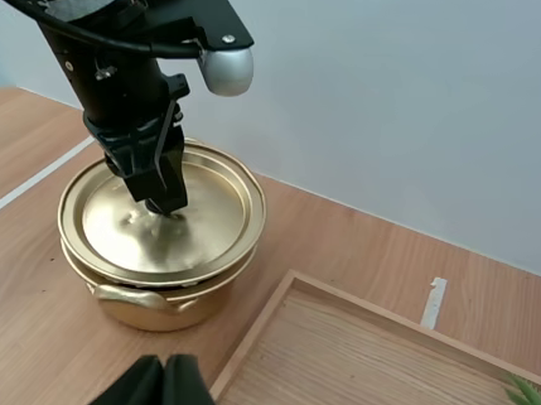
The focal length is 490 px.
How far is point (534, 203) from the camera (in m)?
0.451
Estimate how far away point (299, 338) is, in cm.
41.4
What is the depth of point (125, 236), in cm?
39.8
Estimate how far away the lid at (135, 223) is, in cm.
41.2
